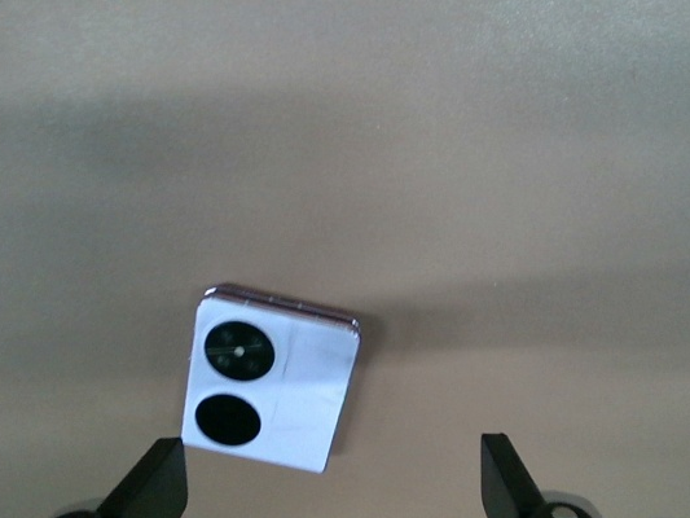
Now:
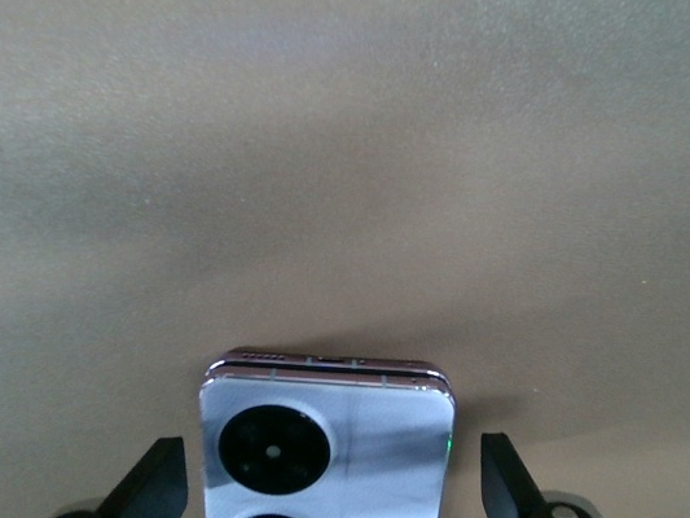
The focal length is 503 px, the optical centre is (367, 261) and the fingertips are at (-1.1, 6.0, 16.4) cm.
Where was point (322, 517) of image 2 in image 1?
[263, 402]
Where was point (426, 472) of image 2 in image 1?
[336, 382]
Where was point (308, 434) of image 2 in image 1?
[262, 344]
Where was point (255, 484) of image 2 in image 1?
[224, 372]
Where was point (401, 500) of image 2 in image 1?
[317, 399]
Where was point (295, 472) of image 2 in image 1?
[251, 367]
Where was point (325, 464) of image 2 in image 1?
[270, 366]
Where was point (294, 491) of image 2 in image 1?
[248, 380]
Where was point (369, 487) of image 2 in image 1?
[297, 387]
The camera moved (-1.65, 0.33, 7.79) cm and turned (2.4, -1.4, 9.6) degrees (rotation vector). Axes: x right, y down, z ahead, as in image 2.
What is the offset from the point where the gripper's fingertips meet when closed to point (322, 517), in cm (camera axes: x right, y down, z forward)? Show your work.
Same point in image 1: (263, 402)
Lens distortion: small
With the camera's turn undone = (263, 402) rotated by (-2.4, 1.4, -9.6) degrees = (301, 439)
Parallax in y = 439 - 517 = -78 px
Pixels from centre = 439 - 261 = 178 px
Depth = (focal length * move down - pixels from centre * move ahead) / parallax = (503 * 0.33 - 178 * 7.79) / (-78) = (165.99 - 1386.62) / (-78) = -1220.63 / (-78) = 15.6 cm
Right of the camera = (x - centre x) * depth / focal length = (322 - 367) * 15.6 / 503 = -1.4 cm
Down from the camera = (y - centre y) * depth / focal length = (517 - 261) * 15.6 / 503 = 7.9 cm
Offset = (right, down, depth) - fingertips = (-1.4, 7.9, 15.6) - (-1.1, 6.0, 16.4) = (-0.3, 1.9, -0.8) cm
If I closed now, would that point be between the fingertips? no
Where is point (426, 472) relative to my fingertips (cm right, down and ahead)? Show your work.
Same point in image 1: (336, 382)
Lens distortion: small
With the camera's turn undone = (336, 382) rotated by (-2.4, 1.4, -9.6) degrees = (371, 407)
Parallax in y = 407 - 472 = -65 px
Pixels from centre = 407 - 261 = 146 px
Depth = (focal length * move down - pixels from centre * move ahead) / parallax = (503 * 0.33 - 146 * 7.79) / (-65) = (165.99 - 1137.34) / (-65) = -971.35 / (-65) = 14.9 cm
Right of the camera = (x - centre x) * depth / focal length = (426 - 367) * 14.9 / 503 = 1.7 cm
Down from the camera = (y - centre y) * depth / focal length = (472 - 261) * 14.9 / 503 = 6.3 cm
Offset = (right, down, depth) - fingertips = (1.7, 6.3, 14.9) - (-1.1, 6.0, 16.4) = (2.8, 0.3, -1.5) cm
If I closed now, would that point be between the fingertips? maybe
